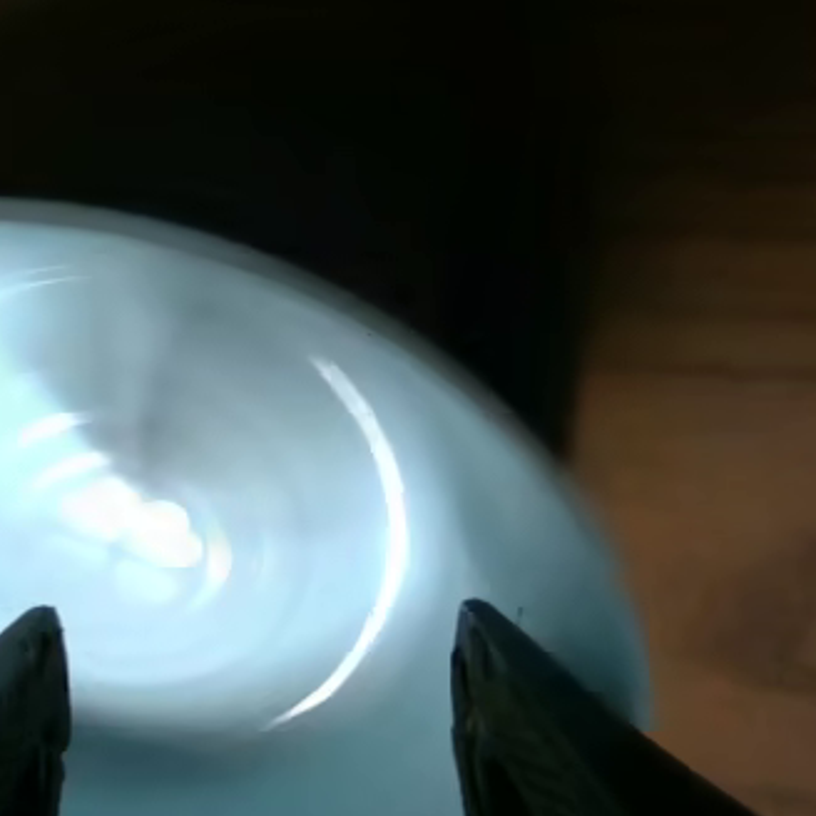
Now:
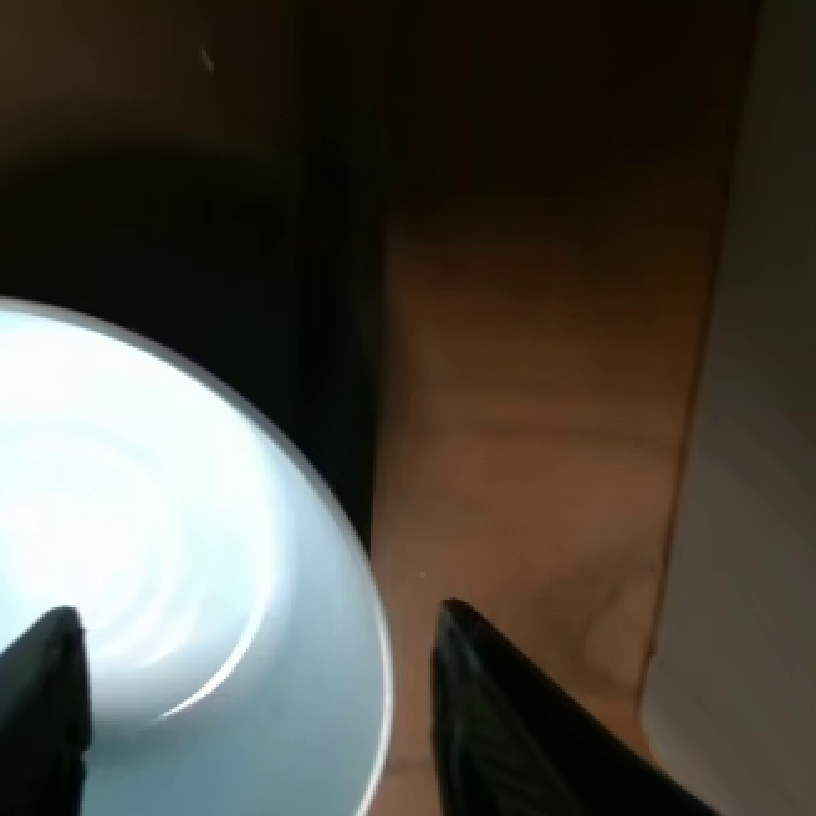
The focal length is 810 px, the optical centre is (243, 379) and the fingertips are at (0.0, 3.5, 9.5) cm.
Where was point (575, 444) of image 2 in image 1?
out of view
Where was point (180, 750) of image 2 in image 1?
[281, 763]
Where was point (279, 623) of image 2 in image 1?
[411, 620]
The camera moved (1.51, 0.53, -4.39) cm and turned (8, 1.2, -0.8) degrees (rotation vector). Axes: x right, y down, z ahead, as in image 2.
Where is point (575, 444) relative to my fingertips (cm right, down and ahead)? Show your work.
In image 1: out of view, so can't triangulate
Estimated depth ~ 15.9 cm
Right of the camera = (x - centre x) * depth / focal length = (575 - 243) * 15.9 / 810 = 6.5 cm
Down from the camera = (y - centre y) * depth / focal length = (444 - 379) * 15.9 / 810 = 1.3 cm
Offset = (right, down, depth) - fingertips = (6.5, 1.3, 15.9) - (0.0, 3.5, 9.5) = (6.5, -2.2, 6.4) cm
Between the fingers? no
